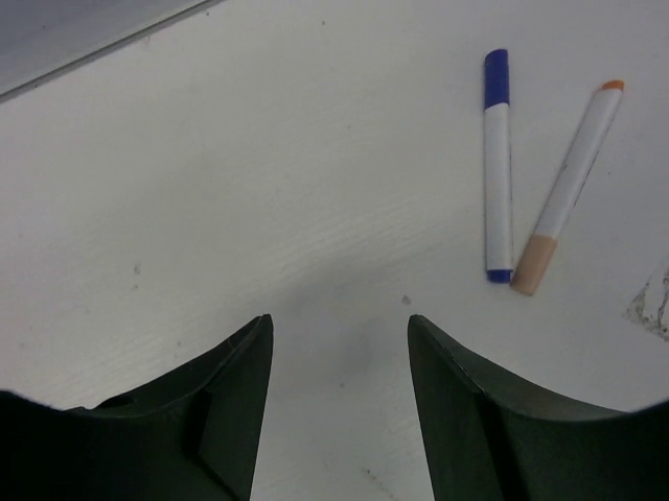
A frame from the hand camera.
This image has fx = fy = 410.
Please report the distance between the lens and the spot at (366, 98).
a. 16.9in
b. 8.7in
b
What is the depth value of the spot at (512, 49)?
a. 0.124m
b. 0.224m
b
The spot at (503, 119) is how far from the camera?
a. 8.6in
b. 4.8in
a
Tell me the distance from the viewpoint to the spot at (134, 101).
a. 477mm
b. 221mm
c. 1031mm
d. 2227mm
b
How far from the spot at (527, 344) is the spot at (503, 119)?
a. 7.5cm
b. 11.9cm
b
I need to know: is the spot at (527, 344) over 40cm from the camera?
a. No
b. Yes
a
